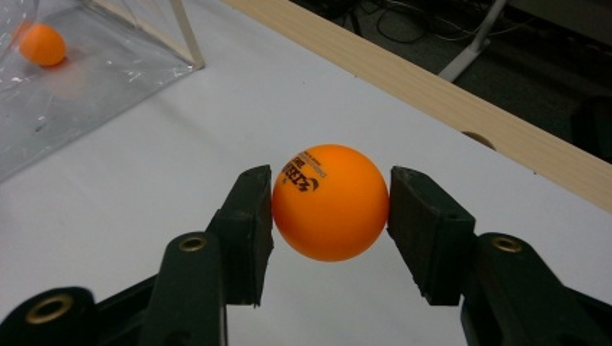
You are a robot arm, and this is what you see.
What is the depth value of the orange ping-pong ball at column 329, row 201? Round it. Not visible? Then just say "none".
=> 3 inches
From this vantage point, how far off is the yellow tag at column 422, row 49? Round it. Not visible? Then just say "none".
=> none
